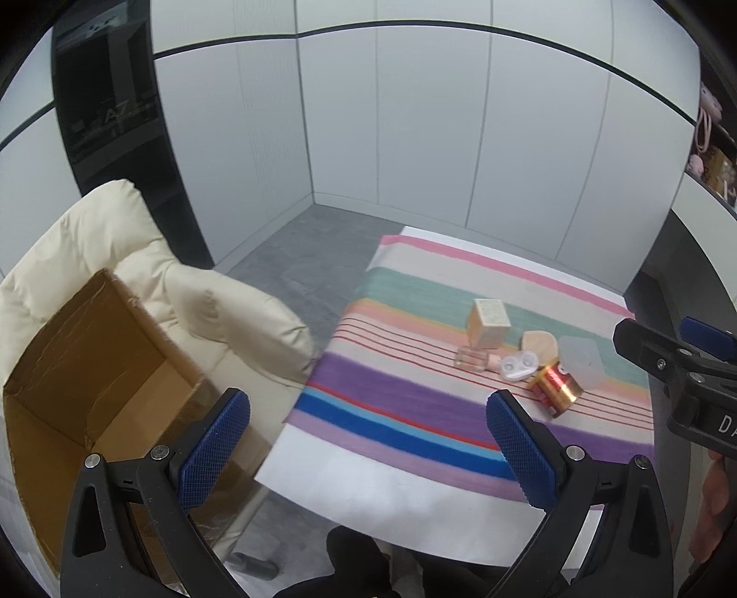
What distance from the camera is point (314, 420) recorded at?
1.042 ft

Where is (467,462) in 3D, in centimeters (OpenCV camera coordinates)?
(11.7, 17.5, 27.8)

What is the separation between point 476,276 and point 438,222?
0.935 meters

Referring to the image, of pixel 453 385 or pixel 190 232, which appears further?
pixel 190 232

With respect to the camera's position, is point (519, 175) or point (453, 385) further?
point (519, 175)

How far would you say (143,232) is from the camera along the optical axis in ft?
1.318

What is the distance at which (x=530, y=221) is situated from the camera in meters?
1.061

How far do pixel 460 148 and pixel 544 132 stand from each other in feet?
1.229

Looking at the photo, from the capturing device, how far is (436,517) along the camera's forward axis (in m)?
0.238

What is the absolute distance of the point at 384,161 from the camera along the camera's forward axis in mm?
1223

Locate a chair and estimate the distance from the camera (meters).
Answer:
(239,313), 0.360 meters

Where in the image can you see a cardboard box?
(87,368)

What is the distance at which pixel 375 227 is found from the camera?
4.626ft

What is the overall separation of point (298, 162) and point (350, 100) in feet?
1.499

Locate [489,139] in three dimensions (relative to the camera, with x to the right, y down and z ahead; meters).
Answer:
(0.496, -0.692, 0.908)

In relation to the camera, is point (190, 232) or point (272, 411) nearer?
point (272, 411)

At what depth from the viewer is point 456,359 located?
1.192 ft

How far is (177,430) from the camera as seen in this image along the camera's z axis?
0.487ft

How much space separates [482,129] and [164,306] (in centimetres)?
120.4
